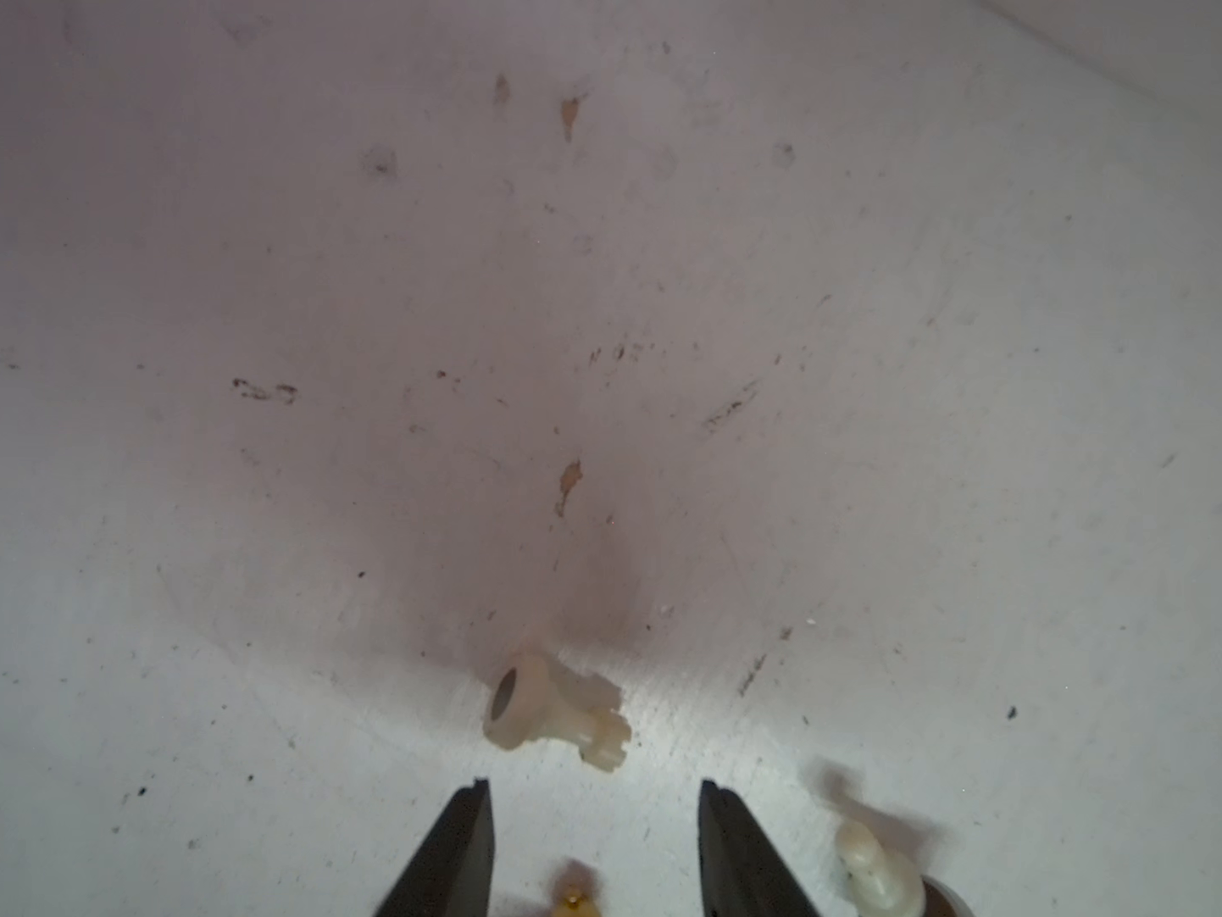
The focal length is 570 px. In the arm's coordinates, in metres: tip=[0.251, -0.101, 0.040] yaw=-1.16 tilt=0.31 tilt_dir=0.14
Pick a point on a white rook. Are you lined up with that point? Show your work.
White rook: pixel (552, 712)
Spot straight below the gripper: (580, 739)
Gap right in the picture ~ -0.006 m
Gap up in the picture ~ 0.007 m
Picture right, in the arm's axes = (cos(yaw), sin(yaw)) = (cos(-1.16), sin(-1.16)) = (0.399, -0.917)
Picture up, in the arm's axes = (-sin(yaw), cos(yaw)) = (0.917, 0.399)
Move = gap right * picture right + gap up * picture up = -0.006 * (0.399, -0.917) + 0.007 * (0.917, 0.399) = (0.004, 0.008) m
Target = tip + move = (0.251, -0.101) + (0.004, 0.008) = (0.255, -0.093) m
Length of the move = sqrt(0.004**2 + 0.008**2) = 0.009 m
Lined up (within 0.02 m)? 0.009 < 0.02, so yes
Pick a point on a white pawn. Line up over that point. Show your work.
White pawn: pixel (874, 879)
Spot straight below the gripper: (580, 739)
Gap right in the picture ~ 0.064 m
Gap up in the picture ~ -0.032 m
Picture right, in the arm's axes = (cos(yaw), sin(yaw)) = (cos(-1.16), sin(-1.16)) = (0.399, -0.917)
Picture up, in the arm's axes = (-sin(yaw), cos(yaw)) = (0.917, 0.399)
Move = gap right * picture right + gap up * picture up = 0.064 * (0.399, -0.917) + (-0.032) * (0.917, 0.399) = (-0.004, -0.071) m
Target = tip + move = (0.251, -0.101) + (-0.004, -0.071) = (0.247, -0.172) m
Length of the move = sqrt((-0.004)**2 + (-0.071)**2) = 0.071 m
Lined up before the move (within 0.02 m)? 0.071 >= 0.02, so no
